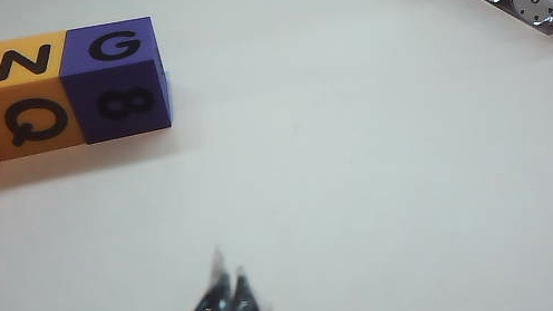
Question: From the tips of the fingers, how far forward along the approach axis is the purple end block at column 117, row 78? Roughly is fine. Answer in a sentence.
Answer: The purple end block at column 117, row 78 is 181 millimeters ahead.

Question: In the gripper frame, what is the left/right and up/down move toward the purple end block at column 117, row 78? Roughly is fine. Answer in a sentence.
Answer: It's 85 millimeters to the left and 60 millimeters down in the gripper's frame.

